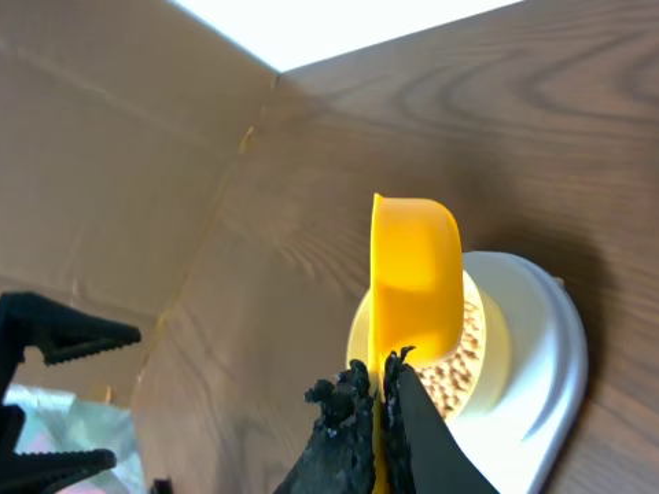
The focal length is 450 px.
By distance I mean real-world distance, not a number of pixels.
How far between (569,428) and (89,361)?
3.161 feet

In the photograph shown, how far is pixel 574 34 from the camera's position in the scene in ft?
1.198

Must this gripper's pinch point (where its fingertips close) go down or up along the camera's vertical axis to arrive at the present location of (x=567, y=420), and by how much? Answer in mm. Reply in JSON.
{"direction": "down", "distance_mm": 68}

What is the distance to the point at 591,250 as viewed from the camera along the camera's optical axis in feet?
0.947

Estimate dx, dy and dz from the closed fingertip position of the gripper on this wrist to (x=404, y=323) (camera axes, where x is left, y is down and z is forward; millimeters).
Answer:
(-15, -12, 35)

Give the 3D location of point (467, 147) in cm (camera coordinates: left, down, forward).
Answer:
(-13.5, -9.7, 42.4)

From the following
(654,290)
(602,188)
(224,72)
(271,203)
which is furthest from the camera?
(224,72)

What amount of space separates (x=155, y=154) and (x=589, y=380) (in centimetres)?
88.3

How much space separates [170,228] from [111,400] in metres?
0.396

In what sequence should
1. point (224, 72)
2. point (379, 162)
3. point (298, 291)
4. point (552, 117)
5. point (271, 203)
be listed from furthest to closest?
point (224, 72) → point (271, 203) → point (298, 291) → point (379, 162) → point (552, 117)

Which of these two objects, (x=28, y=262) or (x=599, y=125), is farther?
(x=28, y=262)

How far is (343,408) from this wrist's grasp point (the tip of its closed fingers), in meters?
0.017

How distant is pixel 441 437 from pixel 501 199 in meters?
0.337

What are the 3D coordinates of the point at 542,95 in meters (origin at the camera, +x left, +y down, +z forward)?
(-0.185, -0.132, 0.370)

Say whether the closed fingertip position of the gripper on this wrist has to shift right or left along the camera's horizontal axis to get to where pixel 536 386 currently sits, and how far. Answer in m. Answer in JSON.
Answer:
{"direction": "right", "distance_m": 0.113}

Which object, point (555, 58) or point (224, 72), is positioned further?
point (224, 72)

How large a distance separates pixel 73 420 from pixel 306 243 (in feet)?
2.382

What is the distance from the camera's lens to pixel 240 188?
0.924 metres

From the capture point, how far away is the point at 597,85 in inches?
12.94

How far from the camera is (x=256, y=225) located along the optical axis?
0.787m

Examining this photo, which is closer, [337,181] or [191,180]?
[337,181]

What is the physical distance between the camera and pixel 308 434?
18.31 inches

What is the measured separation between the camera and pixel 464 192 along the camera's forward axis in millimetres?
406

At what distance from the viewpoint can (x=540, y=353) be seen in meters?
0.254

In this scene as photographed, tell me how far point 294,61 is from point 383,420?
91.8cm

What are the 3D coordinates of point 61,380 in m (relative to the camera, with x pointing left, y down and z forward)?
(0.545, 0.273, 0.951)

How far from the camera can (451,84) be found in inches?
19.01
